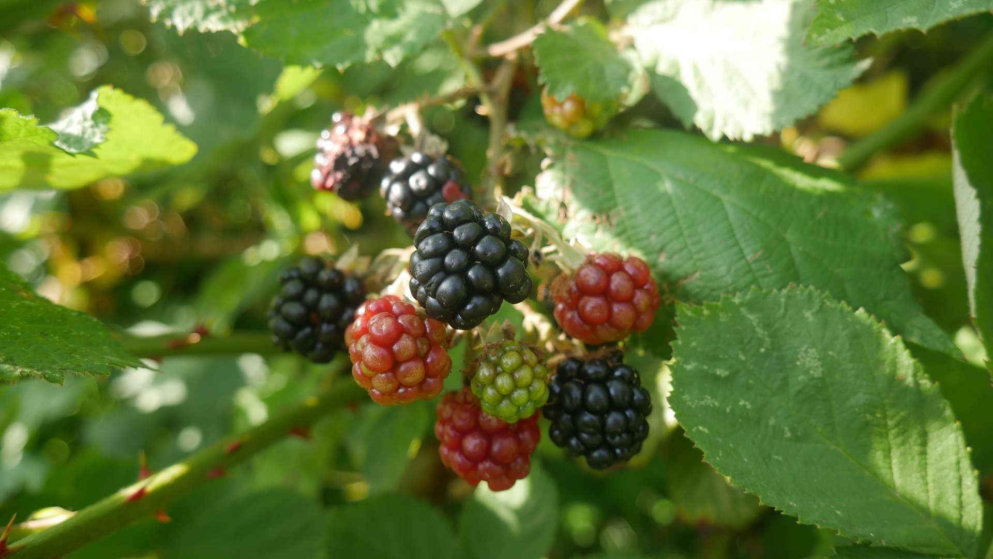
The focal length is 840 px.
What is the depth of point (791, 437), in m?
0.140
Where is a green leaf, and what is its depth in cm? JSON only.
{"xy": [734, 222], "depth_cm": 15.8}
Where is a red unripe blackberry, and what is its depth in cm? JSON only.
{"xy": [484, 442], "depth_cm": 14.2}
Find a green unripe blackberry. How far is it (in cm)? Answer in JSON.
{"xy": [510, 381], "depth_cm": 13.3}
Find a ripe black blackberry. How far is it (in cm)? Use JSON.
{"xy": [467, 265], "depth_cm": 12.8}
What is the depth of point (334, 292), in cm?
16.3
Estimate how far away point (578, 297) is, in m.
0.145
